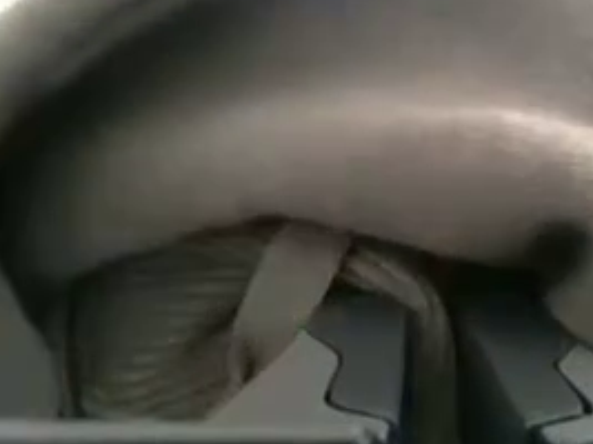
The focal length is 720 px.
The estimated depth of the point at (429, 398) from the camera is 3.5 inches.
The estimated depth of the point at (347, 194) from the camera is 3.4 inches.
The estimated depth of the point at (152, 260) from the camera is 3.9 inches.
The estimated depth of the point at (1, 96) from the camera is 3.5 inches.
